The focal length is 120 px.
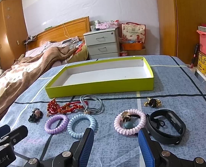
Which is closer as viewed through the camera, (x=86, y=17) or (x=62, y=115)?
(x=62, y=115)

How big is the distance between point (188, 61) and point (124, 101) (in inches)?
41.78

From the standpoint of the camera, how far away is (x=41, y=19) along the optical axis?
1.83m

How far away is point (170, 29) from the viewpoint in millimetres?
964

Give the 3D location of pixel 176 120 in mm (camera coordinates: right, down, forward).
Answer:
(112, 53, 148)

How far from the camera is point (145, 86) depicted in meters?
0.25

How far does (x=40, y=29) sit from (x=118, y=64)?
2.27 metres

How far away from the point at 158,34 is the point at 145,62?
1578mm

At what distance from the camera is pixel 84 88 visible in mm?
270

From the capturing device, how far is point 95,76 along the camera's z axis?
35.9 cm

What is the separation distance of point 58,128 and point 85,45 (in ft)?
4.74

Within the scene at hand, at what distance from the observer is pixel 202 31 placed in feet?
2.08

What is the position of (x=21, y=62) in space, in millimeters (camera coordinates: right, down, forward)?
(-1331, -392, 1572)

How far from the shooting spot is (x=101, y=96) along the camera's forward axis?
10.34 inches

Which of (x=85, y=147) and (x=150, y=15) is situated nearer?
(x=85, y=147)

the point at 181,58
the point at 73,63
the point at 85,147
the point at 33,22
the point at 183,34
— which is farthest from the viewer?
the point at 33,22

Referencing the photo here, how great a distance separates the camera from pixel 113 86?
10.08 inches

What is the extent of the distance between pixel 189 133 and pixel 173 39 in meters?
1.07

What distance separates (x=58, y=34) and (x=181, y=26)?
5.890 ft

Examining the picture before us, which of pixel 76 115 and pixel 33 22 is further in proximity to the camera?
pixel 33 22

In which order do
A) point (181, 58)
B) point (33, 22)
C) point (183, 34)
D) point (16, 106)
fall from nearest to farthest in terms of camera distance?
point (16, 106) → point (183, 34) → point (181, 58) → point (33, 22)

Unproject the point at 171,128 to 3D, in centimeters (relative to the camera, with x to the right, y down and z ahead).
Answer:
(10.6, 6.8, 15.1)

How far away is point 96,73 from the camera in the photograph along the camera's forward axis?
0.38 m
